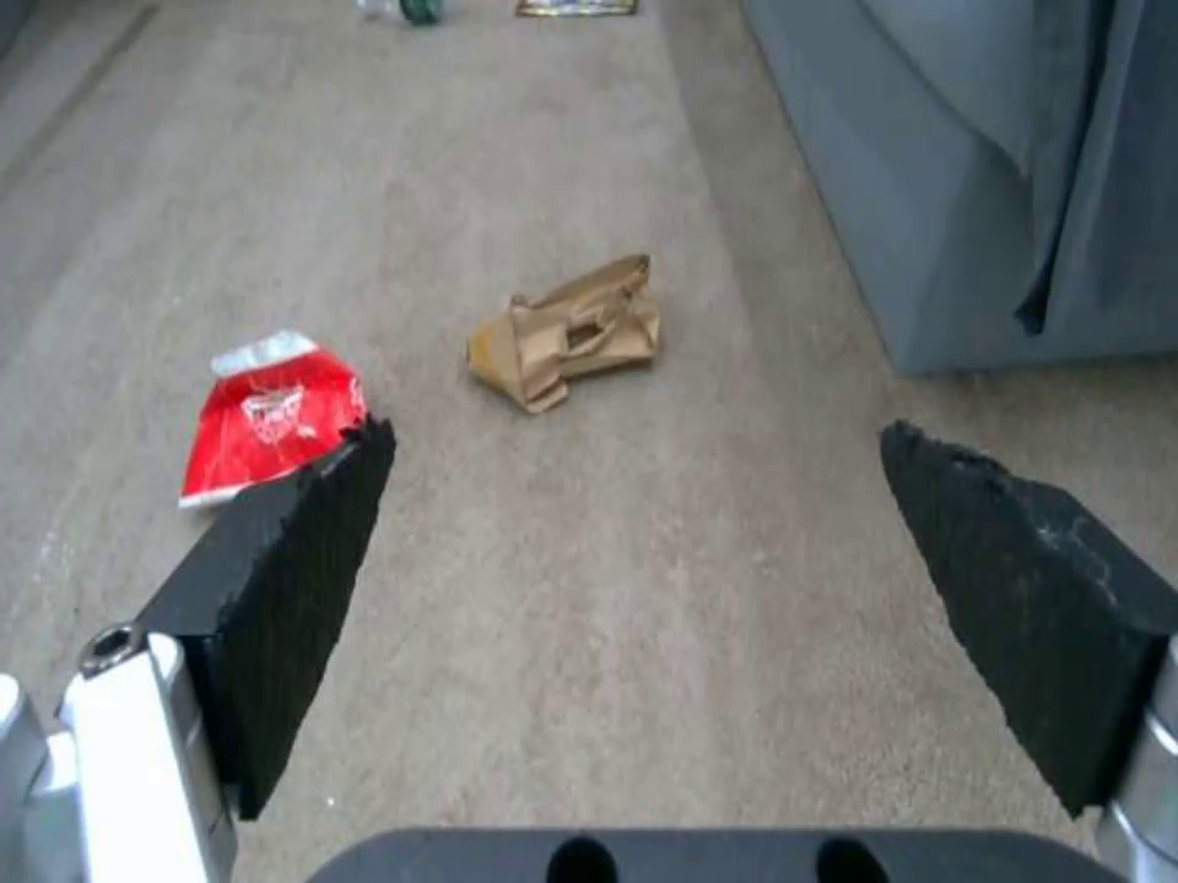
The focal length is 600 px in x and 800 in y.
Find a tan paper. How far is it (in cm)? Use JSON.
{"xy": [571, 335], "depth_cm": 52.8}
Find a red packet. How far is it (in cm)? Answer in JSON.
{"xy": [270, 412], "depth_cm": 50.0}
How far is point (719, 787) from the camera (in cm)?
36.2
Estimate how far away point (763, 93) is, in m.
0.79
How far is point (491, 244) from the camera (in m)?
0.67
